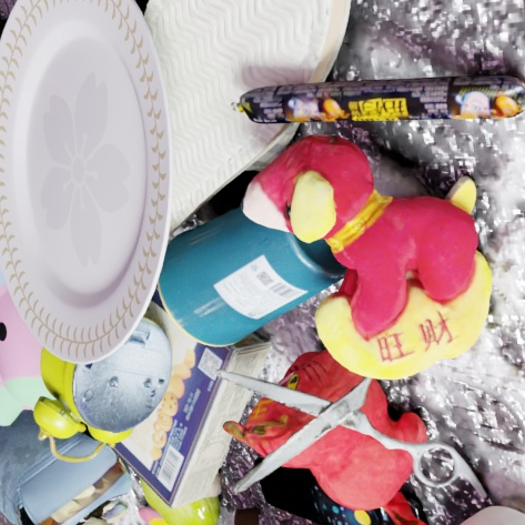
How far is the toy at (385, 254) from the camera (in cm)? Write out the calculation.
Edge pixels: (242, 207), (474, 207)
True size ≈ 11.5 cm
Size in pixels = 474 - 242 = 232 px
Focal length ≈ 1020 px
Distance = focal length × true size / size in pixels = 1020 × 11.5 / 232 = 50.6 cm
